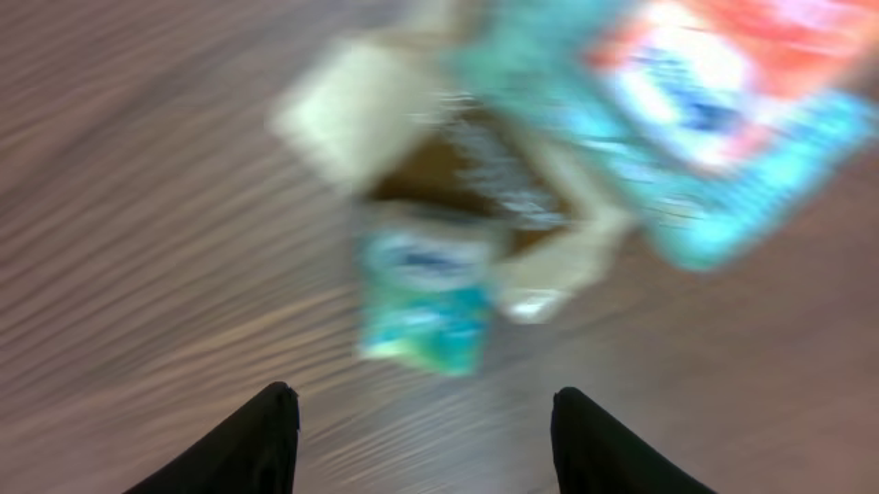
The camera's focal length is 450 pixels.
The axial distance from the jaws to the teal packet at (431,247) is 8.2 centimeters.
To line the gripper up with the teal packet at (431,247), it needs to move 0.2 centimeters left.
